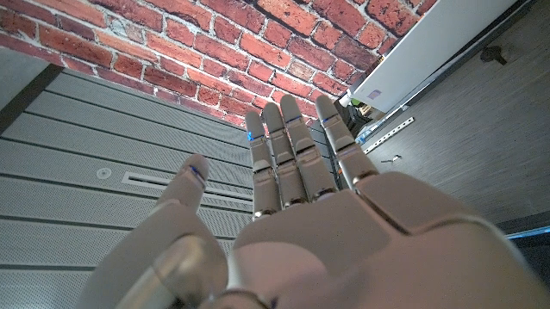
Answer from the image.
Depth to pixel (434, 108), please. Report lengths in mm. Depth: 1436mm.
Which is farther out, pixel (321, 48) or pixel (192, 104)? Pixel (192, 104).
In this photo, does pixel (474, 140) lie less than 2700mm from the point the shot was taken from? Yes
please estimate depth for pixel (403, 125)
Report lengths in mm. That's 1572mm.
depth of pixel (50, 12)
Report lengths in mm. Estimated at 550mm.
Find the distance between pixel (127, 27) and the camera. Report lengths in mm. Its depth is about 588mm.
